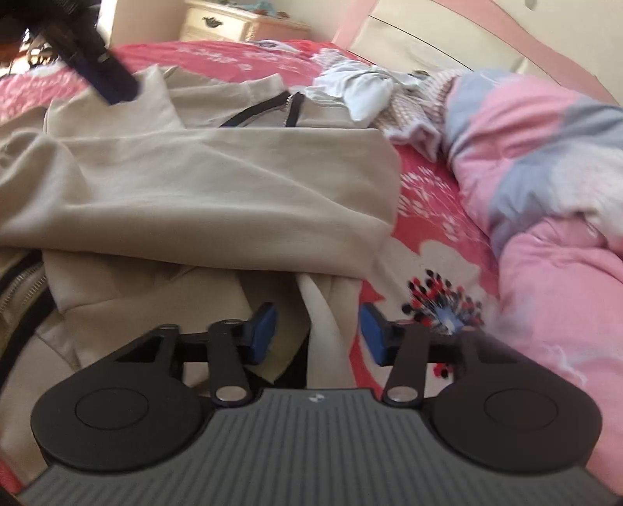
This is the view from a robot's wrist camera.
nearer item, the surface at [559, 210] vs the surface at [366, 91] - The surface at [559, 210].
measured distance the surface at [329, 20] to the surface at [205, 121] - 1.182 metres.
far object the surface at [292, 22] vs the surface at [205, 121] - The surface at [292, 22].
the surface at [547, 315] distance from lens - 0.174 metres.
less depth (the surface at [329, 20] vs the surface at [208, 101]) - The surface at [208, 101].
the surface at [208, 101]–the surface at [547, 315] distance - 0.473 metres.
